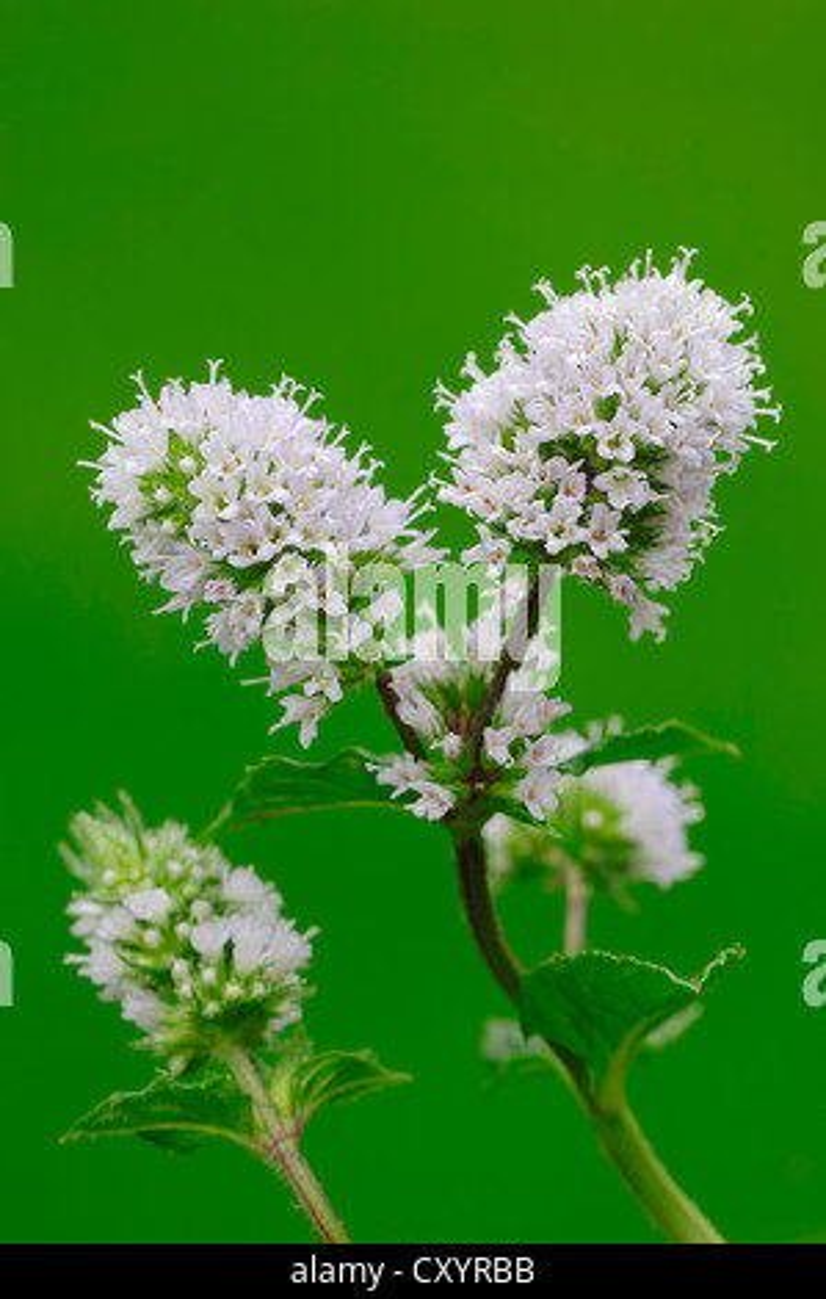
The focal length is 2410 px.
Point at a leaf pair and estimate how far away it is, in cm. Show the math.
Position in the image: (360, 783)
Endpoints: (205, 833), (730, 744)
Size in the image = sqrt((730 - 205)**2 + (833 - 744)**2) = 532 px
Real size ~ 4.1 cm
Distance = focal length * real size / size in the image = 2410 * 4.1 / 532 = 18.6 cm
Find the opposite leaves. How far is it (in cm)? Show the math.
Position in the image: (230, 1106)
Endpoints: (64, 1137), (404, 1076)
Size in the image = sqrt((404 - 64)**2 + (1137 - 1076)**2) = 345 px
Real size ~ 2.7 cm
Distance = focal length * real size / size in the image = 2410 * 2.7 / 345 = 18.9 cm
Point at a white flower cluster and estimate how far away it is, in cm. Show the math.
Position in the image: (609, 432)
Endpoints: (501, 565), (703, 286)
Size in the image = sqrt((703 - 501)**2 + (565 - 286)**2) = 344 px
Real size ~ 2.5 cm
Distance = focal length * real size / size in the image = 2410 * 2.5 / 344 = 17.5 cm
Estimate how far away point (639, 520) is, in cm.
17.9
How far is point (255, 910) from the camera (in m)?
0.193
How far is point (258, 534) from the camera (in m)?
0.172
